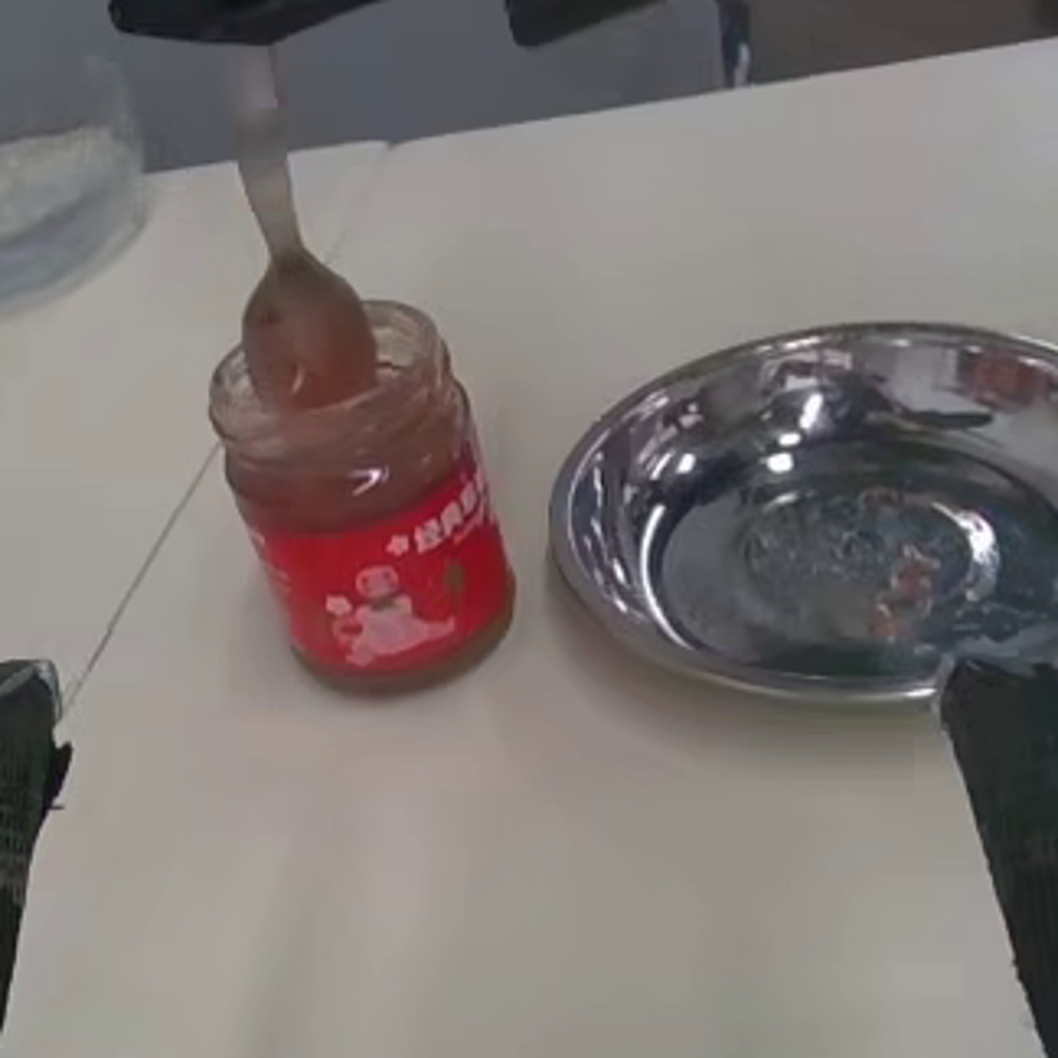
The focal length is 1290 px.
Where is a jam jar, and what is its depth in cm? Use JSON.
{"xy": [360, 494], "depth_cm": 28.0}
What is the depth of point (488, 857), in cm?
27.2
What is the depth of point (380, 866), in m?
0.278
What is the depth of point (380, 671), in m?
0.308
